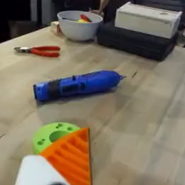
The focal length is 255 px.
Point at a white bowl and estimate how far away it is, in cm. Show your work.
Pixel: (78, 24)
Edges: (59, 25), (99, 25)
Size in pixels = 99 − 59 = 40 px
Physical size ≈ 12.8 cm
Depth = focal length × physical size / size in pixels = 255 × 12.8 / 40 = 81.6 cm
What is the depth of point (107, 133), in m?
0.468
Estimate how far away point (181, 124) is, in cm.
51.4
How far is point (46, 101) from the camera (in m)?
0.539
